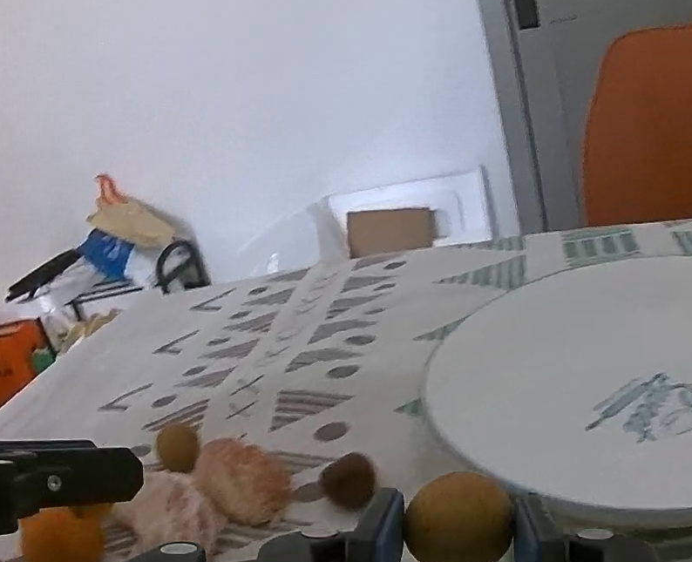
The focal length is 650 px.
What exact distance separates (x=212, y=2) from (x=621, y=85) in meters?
1.418

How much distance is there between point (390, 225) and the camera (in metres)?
1.783

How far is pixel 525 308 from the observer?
33.4 cm

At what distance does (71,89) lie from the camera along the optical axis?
1.989m

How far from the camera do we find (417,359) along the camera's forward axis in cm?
37.2

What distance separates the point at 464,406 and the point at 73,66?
209.1 cm

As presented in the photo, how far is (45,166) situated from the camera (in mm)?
2133

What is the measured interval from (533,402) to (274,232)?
1.515 meters

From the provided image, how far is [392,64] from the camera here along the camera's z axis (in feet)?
5.502

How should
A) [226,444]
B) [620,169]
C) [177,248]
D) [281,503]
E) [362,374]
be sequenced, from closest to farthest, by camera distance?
[281,503] → [226,444] → [362,374] → [620,169] → [177,248]

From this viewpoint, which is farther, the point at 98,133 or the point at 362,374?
the point at 98,133

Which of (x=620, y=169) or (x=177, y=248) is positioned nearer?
(x=620, y=169)

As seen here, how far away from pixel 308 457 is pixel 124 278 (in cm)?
169.8

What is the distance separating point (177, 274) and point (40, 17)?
3.403ft

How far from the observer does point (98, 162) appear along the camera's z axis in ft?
6.749

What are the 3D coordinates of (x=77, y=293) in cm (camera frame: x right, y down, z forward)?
(-90.2, 2.2, 204.8)

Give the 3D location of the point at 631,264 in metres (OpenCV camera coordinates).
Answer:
(0.157, -0.011, 0.338)

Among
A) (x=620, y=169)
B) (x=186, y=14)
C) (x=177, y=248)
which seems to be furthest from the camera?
(x=177, y=248)

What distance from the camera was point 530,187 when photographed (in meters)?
1.669

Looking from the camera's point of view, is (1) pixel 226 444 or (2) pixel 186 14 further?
(2) pixel 186 14

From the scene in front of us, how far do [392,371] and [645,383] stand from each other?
0.142 metres

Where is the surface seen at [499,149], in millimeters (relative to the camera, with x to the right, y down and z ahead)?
(398, -354, 1673)

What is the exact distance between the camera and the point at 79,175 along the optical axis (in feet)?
6.891
